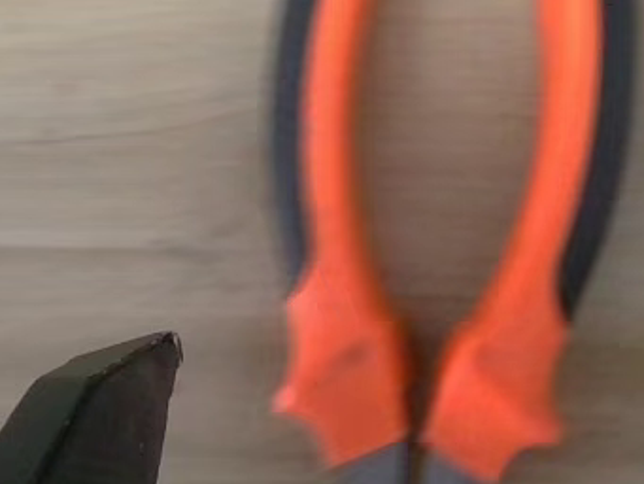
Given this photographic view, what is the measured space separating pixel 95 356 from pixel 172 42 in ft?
0.211

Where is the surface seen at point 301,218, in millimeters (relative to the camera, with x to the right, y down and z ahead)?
(-3, -4, 116)

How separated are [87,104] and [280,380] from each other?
6.0 centimetres

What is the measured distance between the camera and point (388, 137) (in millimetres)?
125

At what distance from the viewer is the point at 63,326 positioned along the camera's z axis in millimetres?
139

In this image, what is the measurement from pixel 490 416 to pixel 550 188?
3.6 centimetres

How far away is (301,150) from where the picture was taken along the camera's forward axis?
116 mm

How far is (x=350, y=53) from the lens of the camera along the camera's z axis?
11.5cm

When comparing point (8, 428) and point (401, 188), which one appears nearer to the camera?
point (8, 428)

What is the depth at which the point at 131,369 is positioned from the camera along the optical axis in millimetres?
88

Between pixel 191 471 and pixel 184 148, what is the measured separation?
58mm

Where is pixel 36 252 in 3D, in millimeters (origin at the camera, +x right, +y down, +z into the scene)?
(-52, 2, 139)

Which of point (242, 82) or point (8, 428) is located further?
point (242, 82)

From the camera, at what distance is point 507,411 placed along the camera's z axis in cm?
11.1

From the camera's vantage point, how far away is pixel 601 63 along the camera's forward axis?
4.37 inches

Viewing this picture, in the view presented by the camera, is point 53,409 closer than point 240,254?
Yes

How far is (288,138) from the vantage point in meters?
0.117

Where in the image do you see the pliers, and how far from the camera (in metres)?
[508,352], 0.111 metres
